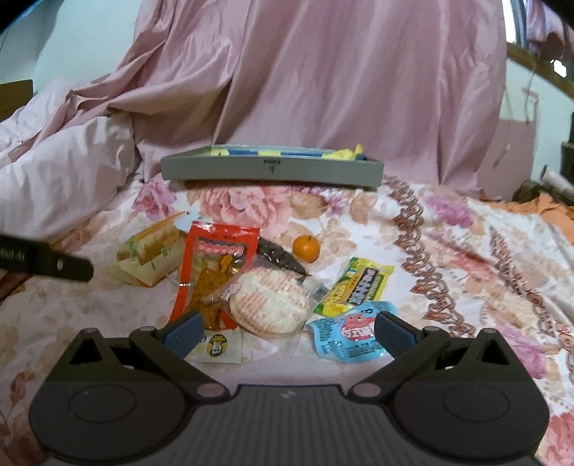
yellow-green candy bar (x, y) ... [357, 287]
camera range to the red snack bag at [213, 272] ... 10 inches
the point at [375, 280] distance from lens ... 11 inches
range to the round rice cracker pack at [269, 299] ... 9 inches
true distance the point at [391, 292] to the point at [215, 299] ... 8 inches
